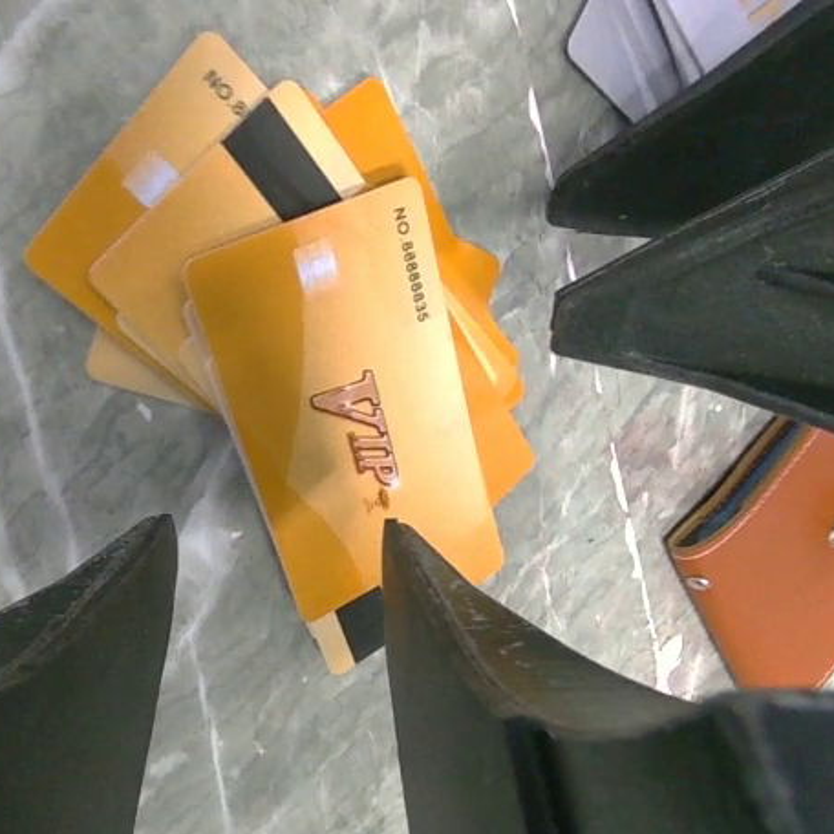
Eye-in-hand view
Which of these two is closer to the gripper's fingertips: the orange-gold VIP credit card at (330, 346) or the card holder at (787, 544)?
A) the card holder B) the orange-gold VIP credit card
B) the orange-gold VIP credit card
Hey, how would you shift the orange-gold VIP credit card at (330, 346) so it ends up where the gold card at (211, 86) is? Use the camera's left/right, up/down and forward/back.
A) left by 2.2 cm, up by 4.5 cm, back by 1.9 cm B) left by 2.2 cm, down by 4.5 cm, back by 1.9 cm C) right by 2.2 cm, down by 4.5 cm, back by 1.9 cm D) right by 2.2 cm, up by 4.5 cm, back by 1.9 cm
A) left by 2.2 cm, up by 4.5 cm, back by 1.9 cm
